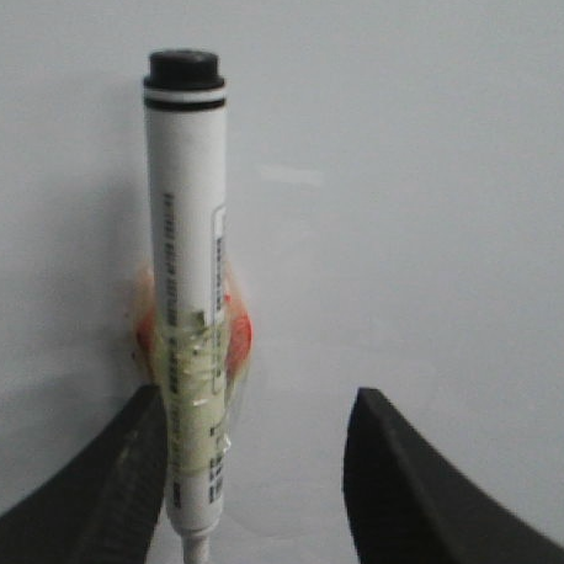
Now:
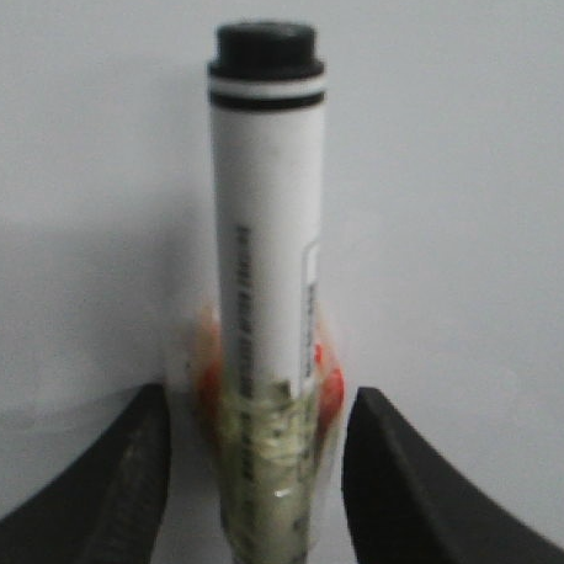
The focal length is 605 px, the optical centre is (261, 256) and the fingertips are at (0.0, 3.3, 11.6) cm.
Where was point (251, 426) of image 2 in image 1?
[176, 348]
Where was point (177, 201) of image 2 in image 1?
[119, 182]
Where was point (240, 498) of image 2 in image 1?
[169, 409]
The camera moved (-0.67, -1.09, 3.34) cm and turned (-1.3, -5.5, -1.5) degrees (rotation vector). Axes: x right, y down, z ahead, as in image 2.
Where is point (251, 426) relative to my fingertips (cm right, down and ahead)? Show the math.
Match in image 1: (176, 348)
Lens distortion: small
With the camera's turn undone = (176, 348) rotated by (1.3, 5.5, 1.5) degrees = (233, 332)
Parallax in y = 332 − 426 = -94 px
Pixels from centre = 332 − 256 = 76 px
Depth = (focal length × move down − pixels from centre × move ahead) ÷ parallax = (605 × (-1.09) − 76 × 3.34) ÷ (-94) = (-659.45 − 253.84) ÷ (-94) = -913.29 ÷ (-94) = 9.7 cm
Right of the camera = (x − centre x) × depth ÷ focal length = (251 − 261) × 9.7 ÷ 605 = -0.2 cm
Down from the camera = (y − centre y) × depth ÷ focal length = (426 − 256) × 9.7 ÷ 605 = 2.7 cm
Offset = (right, down, depth) − fingertips = (-0.2, 2.7, 9.7) − (0.0, 3.3, 11.6) = (-0.2, -0.6, -1.9) cm
Would the fingertips close on that exact spot? maybe
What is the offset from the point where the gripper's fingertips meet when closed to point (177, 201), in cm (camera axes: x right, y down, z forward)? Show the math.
Match in image 1: (119, 182)
Lens distortion: small
With the camera's turn undone = (119, 182) rotated by (1.3, 5.5, 1.5) degrees = (181, 167)
Parallax in y = 167 − 201 = -34 px
Pixels from centre = 167 − 256 = -89 px
Depth = (focal length × move down − pixels from centre × move ahead) ÷ parallax = (605 × (-1.09) − (-89) × 3.34) ÷ (-34) = (-659.45 − (-297.26)) ÷ (-34) = -362.19 ÷ (-34) = 10.7 cm
Right of the camera = (x − centre x) × depth ÷ focal length = (177 − 261) × 10.7 ÷ 605 = -1.5 cm
Down from the camera = (y − centre y) × depth ÷ focal length = (201 − 256) × 10.7 ÷ 605 = -1.0 cm
Offset = (right, down, depth) − fingertips = (-1.5, -1.0, 10.7) − (0.0, 3.3, 11.6) = (-1.5, -4.3, -0.9) cm
Would the fingertips close on that exact spot? no
